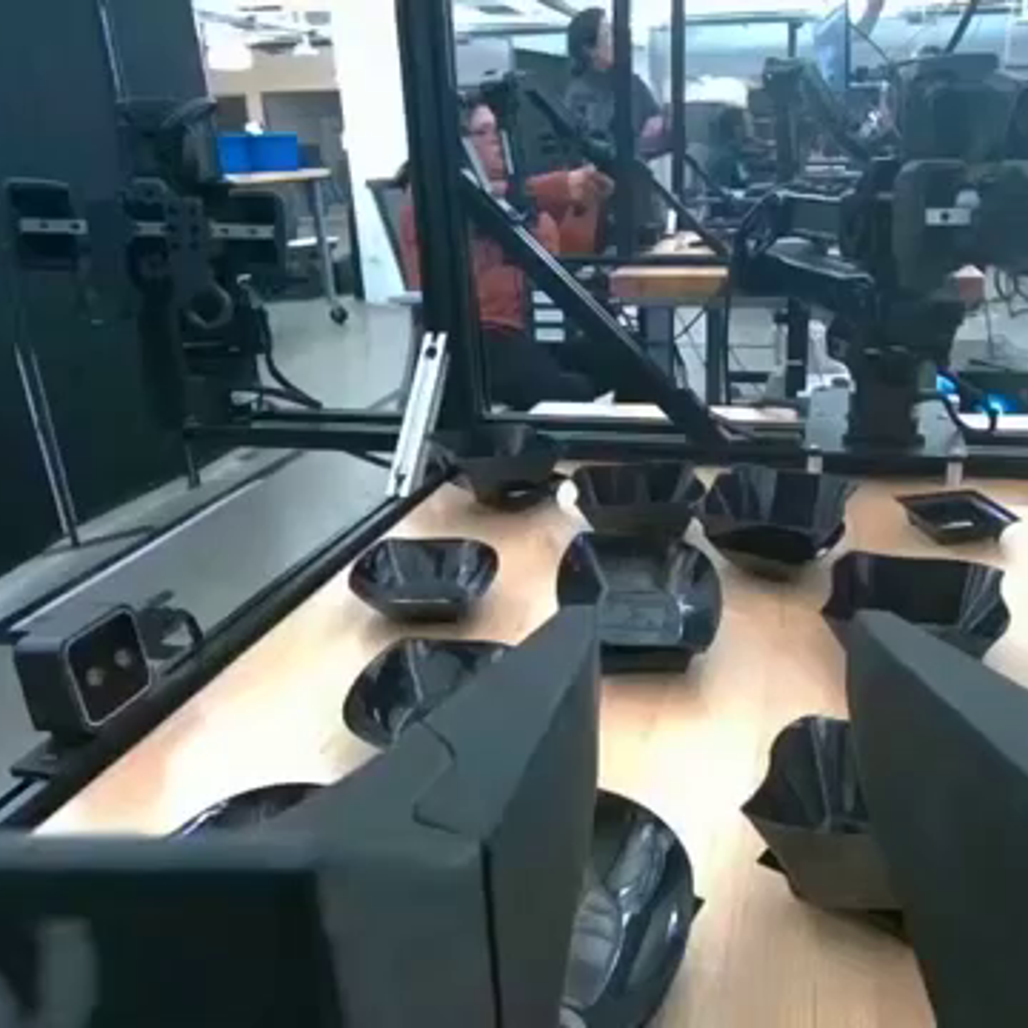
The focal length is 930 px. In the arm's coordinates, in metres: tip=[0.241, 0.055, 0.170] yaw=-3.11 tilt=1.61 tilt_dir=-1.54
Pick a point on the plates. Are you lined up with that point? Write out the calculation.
Plates: pixel (838, 809)
Spot straight below the gripper: below the image
Error right in the image ≈ 0.059 m
Error up in the image ≈ 0.189 m
Image right, in the arm's axes = (cos(yaw), sin(yaw)) = (cos(-3.11), sin(-3.11)) = (-1.000, -0.032)
Image up, in the arm's axes = (-sin(yaw), cos(yaw)) = (0.032, -1.000)
Move = error right × image right + error up × image up = 0.059 × (-1.000, -0.032) + 0.189 × (0.032, -1.000) = (-0.053, -0.191) m
Target = tip + move = (0.241, 0.055) + (-0.053, -0.191) = (0.188, -0.136) m
Length of the move = √((-0.053)² + (-0.191)²) = 0.198 m
Lined up (within 0.02 m)? 0.198 ≥ 0.02, so no
